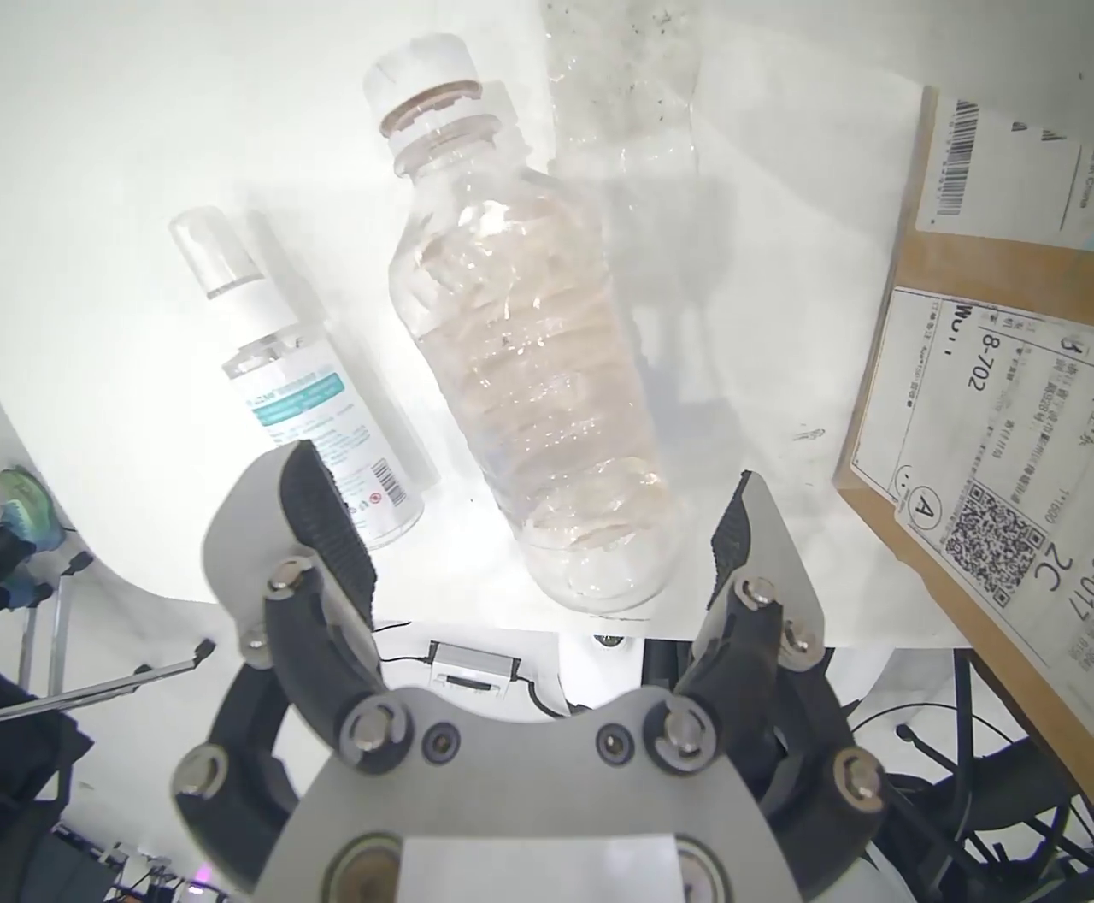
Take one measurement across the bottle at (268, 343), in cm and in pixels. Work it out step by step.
Real size: about 14.2 cm
Edges: (182, 213), (397, 536)
Size in pixels = sqrt((397 - 182)^2 + (536 - 213)^2) = 388 px
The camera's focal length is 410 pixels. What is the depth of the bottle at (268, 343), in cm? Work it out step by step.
Depth = focal length * real size / size in pixels = 410 * 14.2 / 388 = 15.0 cm
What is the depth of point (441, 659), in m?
1.224
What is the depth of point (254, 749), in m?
0.070
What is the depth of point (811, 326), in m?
0.154
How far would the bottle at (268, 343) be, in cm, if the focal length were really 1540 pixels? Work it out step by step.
Depth = focal length * real size / size in pixels = 1540 * 14.2 / 388 = 56.4 cm
